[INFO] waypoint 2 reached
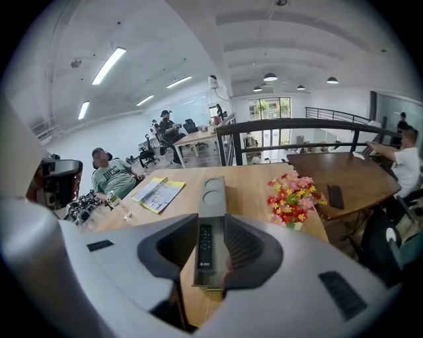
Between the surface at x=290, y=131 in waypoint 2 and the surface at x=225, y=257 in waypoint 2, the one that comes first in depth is the surface at x=225, y=257 in waypoint 2.
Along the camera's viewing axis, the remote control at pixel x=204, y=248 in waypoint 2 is 0.9 feet out.
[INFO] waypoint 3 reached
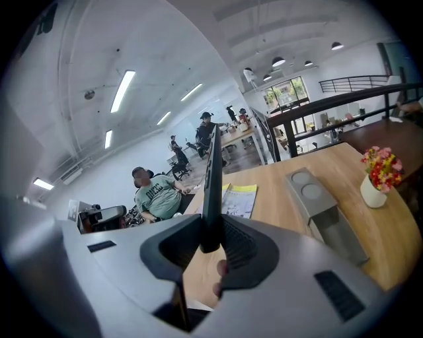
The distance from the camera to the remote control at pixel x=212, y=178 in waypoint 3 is 0.4 feet.
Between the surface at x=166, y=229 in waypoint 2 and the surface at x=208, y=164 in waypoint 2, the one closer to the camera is the surface at x=166, y=229 in waypoint 2.
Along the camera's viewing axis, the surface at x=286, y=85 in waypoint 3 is 12.3 feet out.
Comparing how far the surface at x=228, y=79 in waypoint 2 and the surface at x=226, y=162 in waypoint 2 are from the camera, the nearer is the surface at x=226, y=162 in waypoint 2.
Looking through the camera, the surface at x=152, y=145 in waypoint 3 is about 17.5 feet away.
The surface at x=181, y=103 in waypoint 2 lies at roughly 15.0 feet from the camera.
